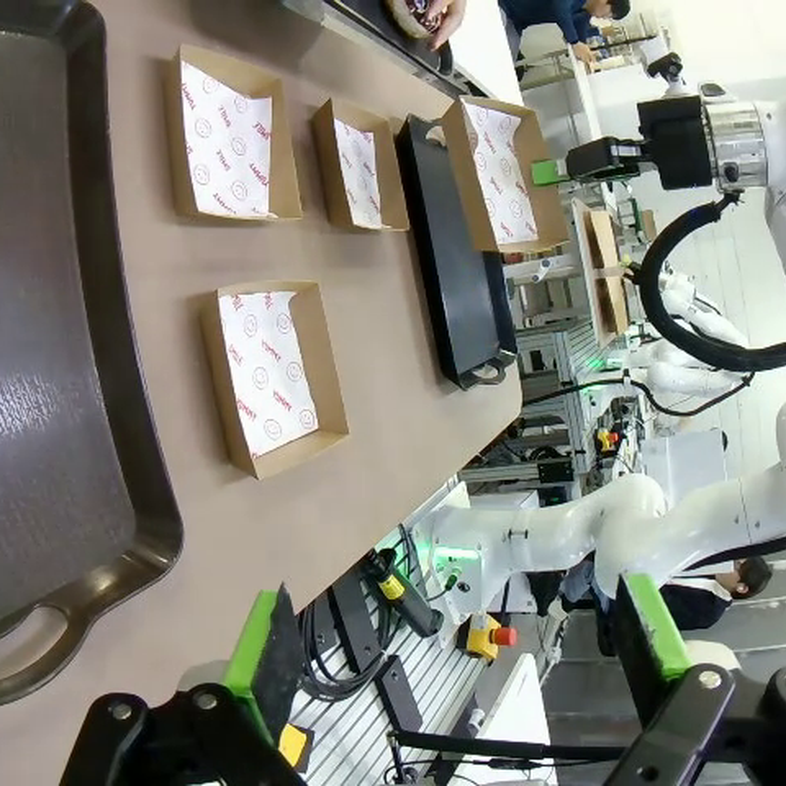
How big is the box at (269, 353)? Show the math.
Real size ~ 15.7 cm
Edges: (255, 282), (293, 465)
Size in pixels = sqrt((293 - 255)**2 + (465 - 282)**2) = 187 px
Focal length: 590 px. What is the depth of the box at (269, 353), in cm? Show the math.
Distance = focal length * real size / size in pixels = 590 * 15.7 / 187 = 49.5 cm
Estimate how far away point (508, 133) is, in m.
0.53
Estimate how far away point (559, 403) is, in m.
2.48
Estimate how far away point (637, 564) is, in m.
0.84
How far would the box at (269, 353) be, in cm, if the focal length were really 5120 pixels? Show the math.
Distance = focal length * real size / size in pixels = 5120 * 15.7 / 187 = 429.9 cm
